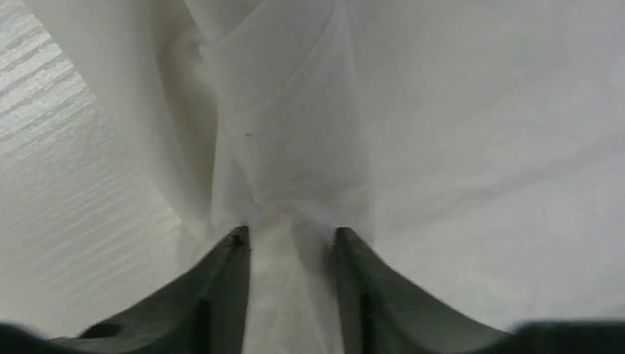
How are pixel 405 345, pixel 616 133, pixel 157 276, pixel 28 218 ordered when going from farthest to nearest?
pixel 616 133 → pixel 157 276 → pixel 28 218 → pixel 405 345

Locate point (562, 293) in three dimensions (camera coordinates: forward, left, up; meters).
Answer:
(0.261, -0.129, -0.060)

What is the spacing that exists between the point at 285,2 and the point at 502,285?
0.578 ft

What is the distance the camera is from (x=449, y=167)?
0.640ft

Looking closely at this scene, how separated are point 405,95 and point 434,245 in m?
0.075

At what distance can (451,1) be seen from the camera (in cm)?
15.8

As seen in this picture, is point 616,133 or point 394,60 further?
point 616,133

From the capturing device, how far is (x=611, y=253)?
10.01 inches

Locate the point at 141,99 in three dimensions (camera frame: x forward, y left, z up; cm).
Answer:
(14.8, 5.2, 2.3)

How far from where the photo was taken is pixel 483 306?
24.9 cm

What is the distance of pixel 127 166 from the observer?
0.159 m

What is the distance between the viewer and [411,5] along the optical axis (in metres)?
0.156

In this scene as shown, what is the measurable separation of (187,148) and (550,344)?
142 mm

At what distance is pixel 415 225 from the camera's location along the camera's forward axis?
20.7 centimetres

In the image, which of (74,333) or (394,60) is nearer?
(394,60)

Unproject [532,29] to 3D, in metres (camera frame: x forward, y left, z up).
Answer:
(0.171, -0.075, 0.050)

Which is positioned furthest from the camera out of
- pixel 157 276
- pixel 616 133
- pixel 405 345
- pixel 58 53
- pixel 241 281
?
pixel 616 133

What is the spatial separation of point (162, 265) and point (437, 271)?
12.0 centimetres

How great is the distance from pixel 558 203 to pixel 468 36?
99 millimetres

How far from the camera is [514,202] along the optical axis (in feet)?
0.706

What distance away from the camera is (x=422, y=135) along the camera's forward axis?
18.3cm

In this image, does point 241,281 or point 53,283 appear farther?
point 53,283

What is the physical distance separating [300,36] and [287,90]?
0.017 metres
